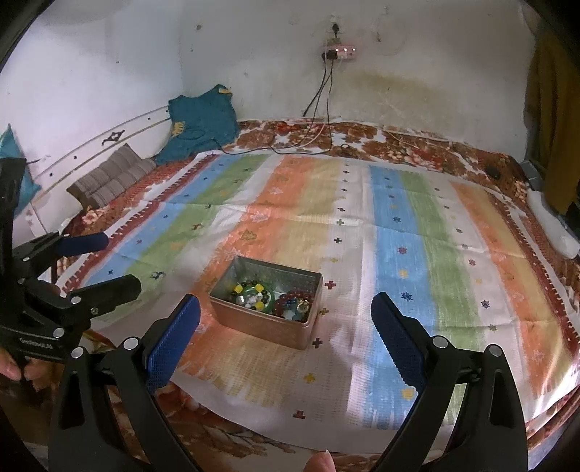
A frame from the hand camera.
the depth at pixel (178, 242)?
around 18.3 inches
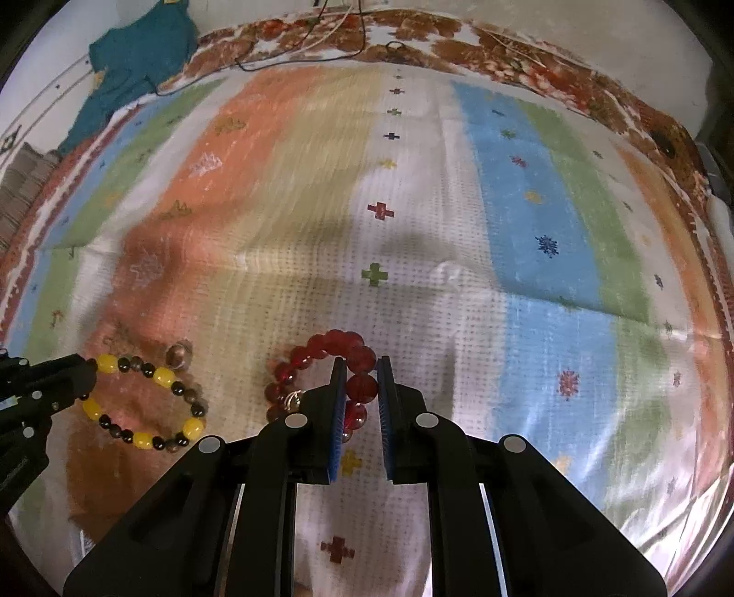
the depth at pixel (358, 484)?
around 5.1 inches
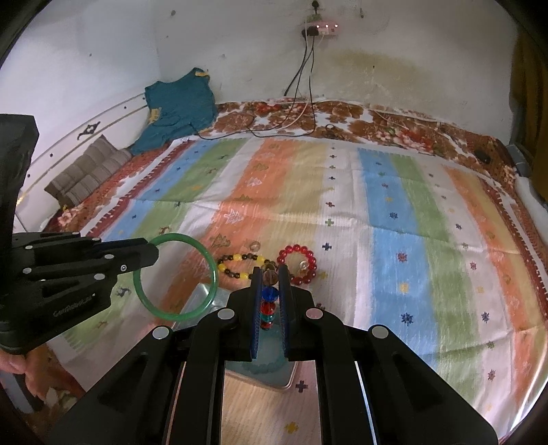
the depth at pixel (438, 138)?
around 25.4 inches
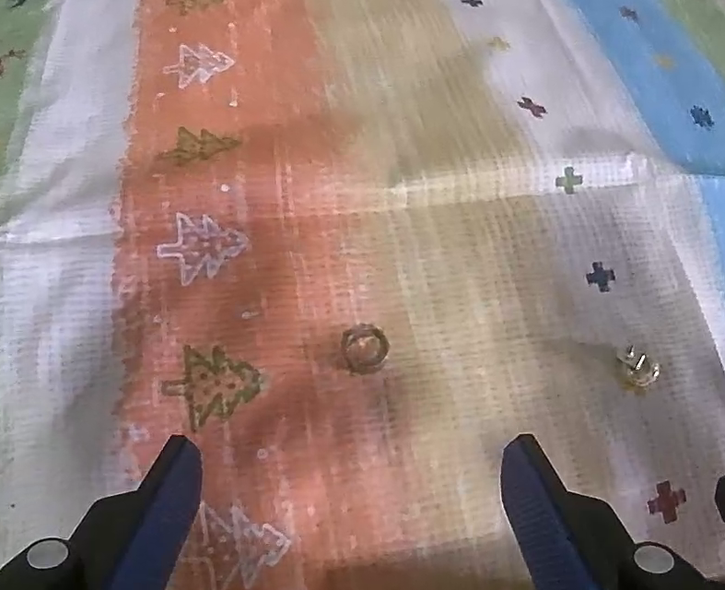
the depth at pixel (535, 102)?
around 12.5 inches
